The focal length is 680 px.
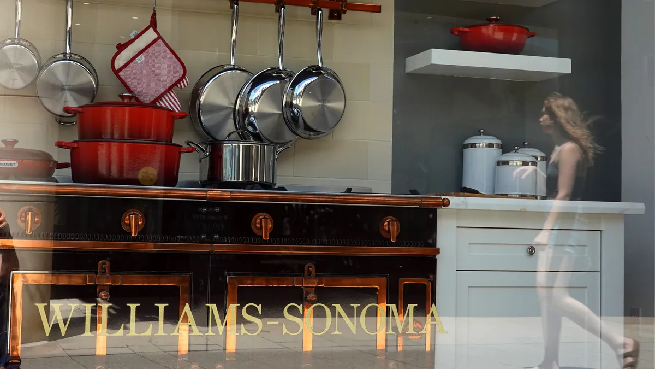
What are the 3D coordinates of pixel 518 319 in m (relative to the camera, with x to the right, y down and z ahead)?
(0.46, 0.32, 1.62)

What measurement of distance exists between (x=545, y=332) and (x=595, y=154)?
17.4 inches

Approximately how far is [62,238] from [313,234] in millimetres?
526

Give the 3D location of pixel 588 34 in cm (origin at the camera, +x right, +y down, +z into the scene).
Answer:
(63, -36, 163)

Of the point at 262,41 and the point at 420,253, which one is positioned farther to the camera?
the point at 262,41

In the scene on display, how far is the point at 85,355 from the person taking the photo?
1.37 meters

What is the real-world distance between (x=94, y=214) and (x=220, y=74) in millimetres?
607

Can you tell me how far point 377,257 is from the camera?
5.08 ft

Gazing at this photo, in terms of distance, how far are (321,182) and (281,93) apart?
27cm

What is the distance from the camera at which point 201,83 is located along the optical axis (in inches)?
72.1

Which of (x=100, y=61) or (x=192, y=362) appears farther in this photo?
(x=100, y=61)

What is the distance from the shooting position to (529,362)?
5.32 ft

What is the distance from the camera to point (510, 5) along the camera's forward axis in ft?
5.29

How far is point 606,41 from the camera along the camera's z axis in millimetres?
1621

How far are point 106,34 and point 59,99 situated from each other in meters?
0.20

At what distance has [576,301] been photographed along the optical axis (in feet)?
5.36

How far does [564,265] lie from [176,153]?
0.96 meters

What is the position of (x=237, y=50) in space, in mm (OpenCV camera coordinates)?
(-247, -370, 1864)

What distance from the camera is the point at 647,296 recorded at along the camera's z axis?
1.65 metres

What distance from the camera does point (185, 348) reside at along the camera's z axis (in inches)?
56.1
